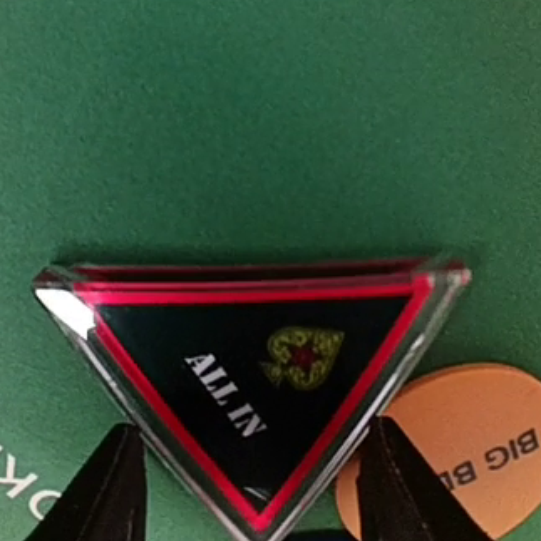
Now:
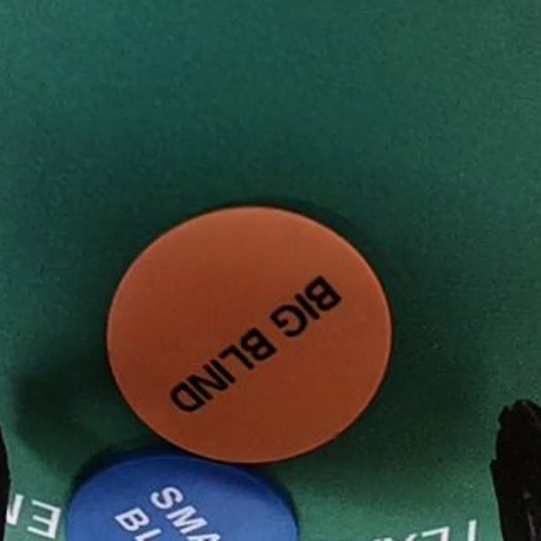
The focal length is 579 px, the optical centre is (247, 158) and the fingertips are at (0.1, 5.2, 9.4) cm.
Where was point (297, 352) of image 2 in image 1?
[493, 481]
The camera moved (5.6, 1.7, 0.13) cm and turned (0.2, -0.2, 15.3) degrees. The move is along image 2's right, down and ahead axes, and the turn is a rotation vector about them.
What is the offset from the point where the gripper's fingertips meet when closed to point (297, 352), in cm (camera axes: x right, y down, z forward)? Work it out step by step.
Same point in image 1: (493, 481)
Lens distortion: too large to triangulate
Estimated depth ≈ 9.5 cm
Right of the camera = (x - centre x) · depth / focal length = (297 - 247) · 9.5 / 579 = 0.8 cm
Down from the camera = (y - centre y) · depth / focal length = (352 - 158) · 9.5 / 579 = 3.2 cm
Offset = (right, down, depth) - fingertips = (0.8, 3.2, 9.5) - (0.1, 5.2, 9.4) = (0.7, -2.0, 0.1) cm
Between the fingers? maybe
